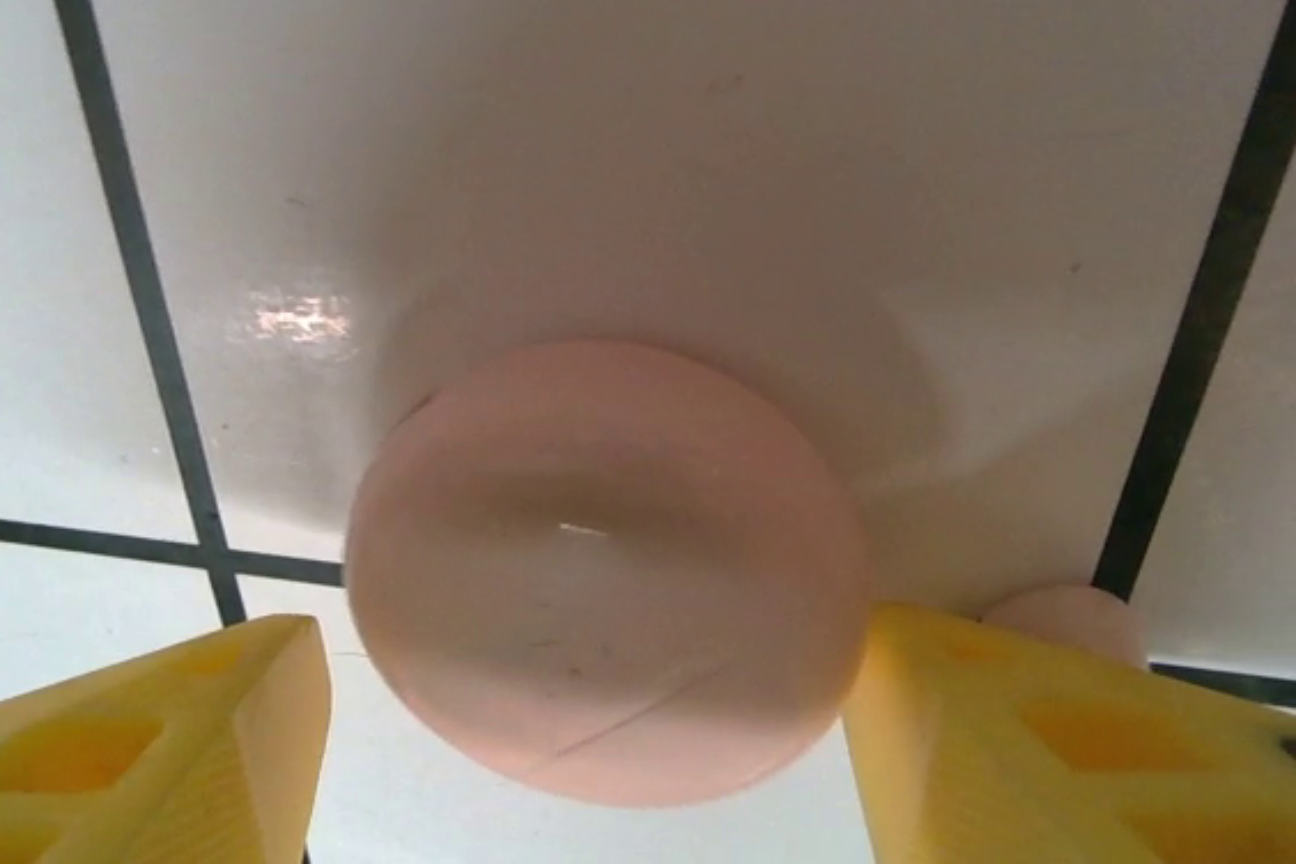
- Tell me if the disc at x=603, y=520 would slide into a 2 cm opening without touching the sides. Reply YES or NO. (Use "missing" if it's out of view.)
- NO
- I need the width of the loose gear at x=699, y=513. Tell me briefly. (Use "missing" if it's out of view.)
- missing
